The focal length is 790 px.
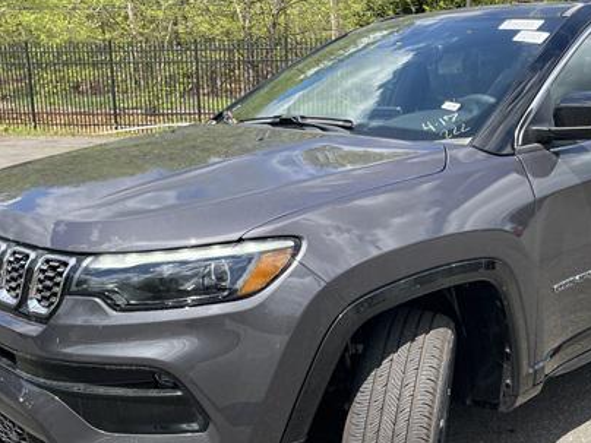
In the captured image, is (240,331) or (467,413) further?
(467,413)

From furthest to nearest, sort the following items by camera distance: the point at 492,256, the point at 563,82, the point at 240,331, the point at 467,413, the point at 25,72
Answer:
the point at 25,72 → the point at 467,413 → the point at 563,82 → the point at 492,256 → the point at 240,331

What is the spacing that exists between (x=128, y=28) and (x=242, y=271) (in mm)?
30056

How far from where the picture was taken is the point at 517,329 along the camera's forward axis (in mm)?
2683

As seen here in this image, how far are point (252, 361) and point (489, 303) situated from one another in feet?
3.26

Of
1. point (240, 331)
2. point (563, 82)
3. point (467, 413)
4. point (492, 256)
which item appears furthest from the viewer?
point (467, 413)

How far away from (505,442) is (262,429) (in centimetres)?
165

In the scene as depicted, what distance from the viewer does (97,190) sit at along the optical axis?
2.47m

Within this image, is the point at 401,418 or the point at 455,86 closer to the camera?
the point at 401,418

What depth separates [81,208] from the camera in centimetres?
231

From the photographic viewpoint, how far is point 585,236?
2.93 metres

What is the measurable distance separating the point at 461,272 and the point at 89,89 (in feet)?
64.2

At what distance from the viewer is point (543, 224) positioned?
274 cm

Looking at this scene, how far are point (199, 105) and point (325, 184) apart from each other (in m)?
18.0

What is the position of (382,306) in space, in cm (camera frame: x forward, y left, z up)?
(229, -25, -25)

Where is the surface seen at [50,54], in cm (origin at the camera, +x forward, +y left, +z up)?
(2055, 609, 414)

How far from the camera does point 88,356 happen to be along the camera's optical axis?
208 cm

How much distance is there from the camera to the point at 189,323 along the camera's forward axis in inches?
80.4

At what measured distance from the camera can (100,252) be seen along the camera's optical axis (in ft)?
6.92

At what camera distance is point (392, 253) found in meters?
2.29

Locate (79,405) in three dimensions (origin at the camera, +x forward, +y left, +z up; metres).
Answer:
(2.14, 0.57, -0.49)

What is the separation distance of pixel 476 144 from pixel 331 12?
2544 centimetres
